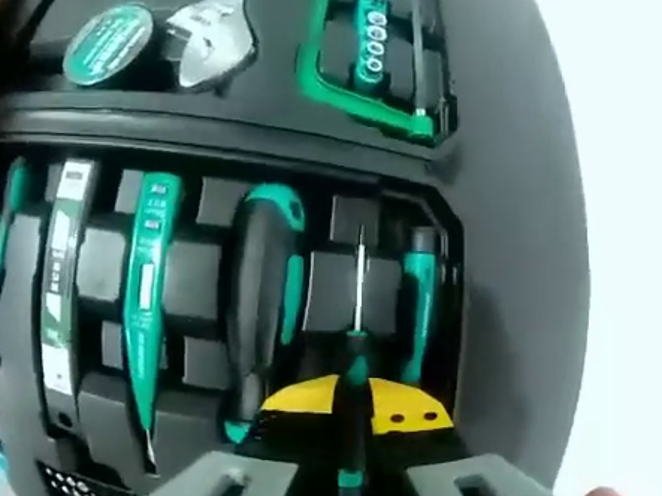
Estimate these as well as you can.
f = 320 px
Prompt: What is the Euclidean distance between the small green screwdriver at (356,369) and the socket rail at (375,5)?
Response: roughly 197 millimetres

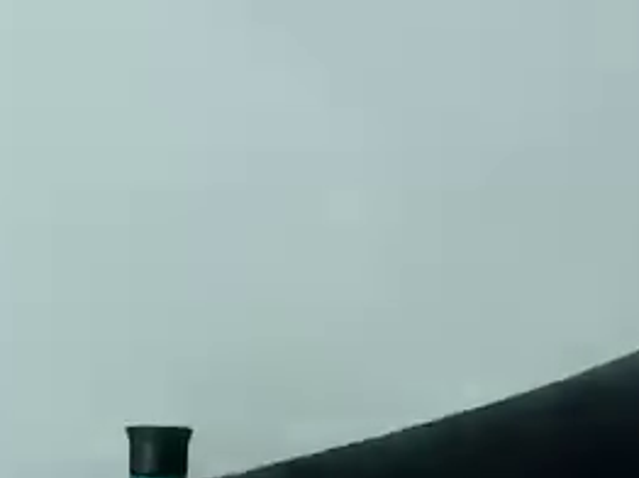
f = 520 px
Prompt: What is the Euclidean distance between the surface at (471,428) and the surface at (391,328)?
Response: roughly 75 millimetres

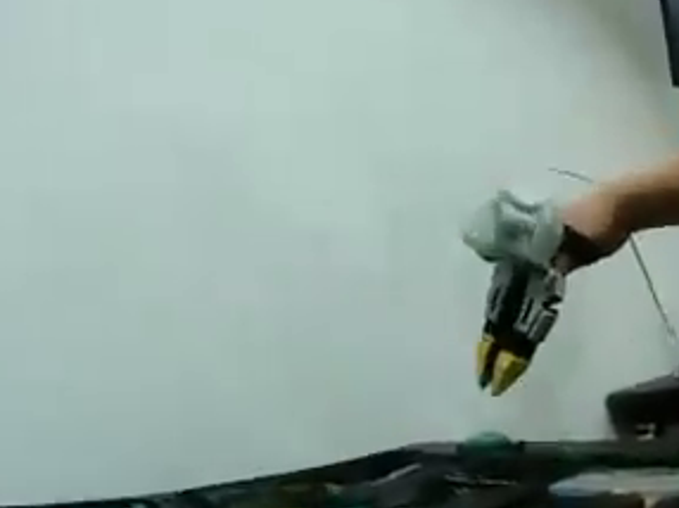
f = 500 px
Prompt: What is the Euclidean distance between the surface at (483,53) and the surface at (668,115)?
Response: roughly 1460 millimetres

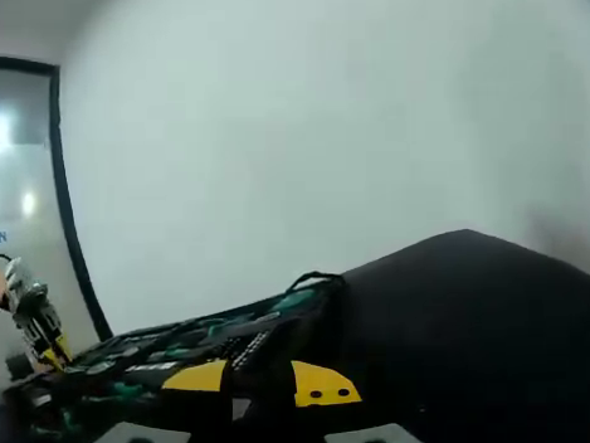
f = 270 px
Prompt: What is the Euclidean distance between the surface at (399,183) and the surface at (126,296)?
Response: roughly 919 millimetres

